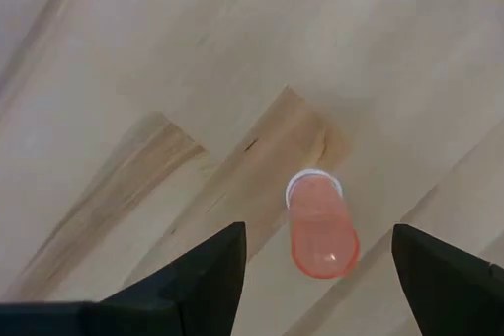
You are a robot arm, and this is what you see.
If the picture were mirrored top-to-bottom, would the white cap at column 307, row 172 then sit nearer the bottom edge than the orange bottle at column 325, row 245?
Yes
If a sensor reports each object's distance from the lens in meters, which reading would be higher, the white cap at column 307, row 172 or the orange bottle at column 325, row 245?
The white cap
